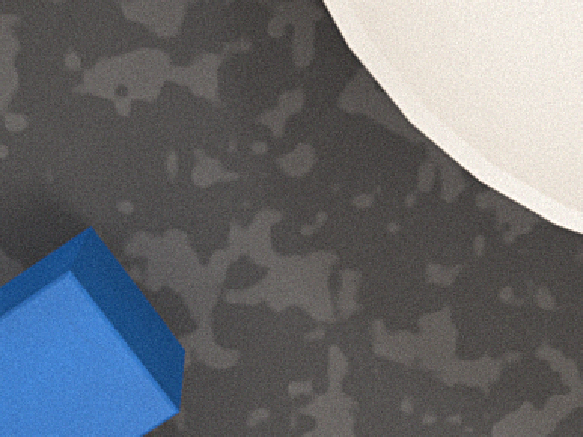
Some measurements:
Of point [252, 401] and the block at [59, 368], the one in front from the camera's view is the block at [59, 368].
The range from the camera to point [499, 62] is 0.18 m.
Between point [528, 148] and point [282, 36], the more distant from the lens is point [282, 36].
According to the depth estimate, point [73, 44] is 0.20 m from the camera.
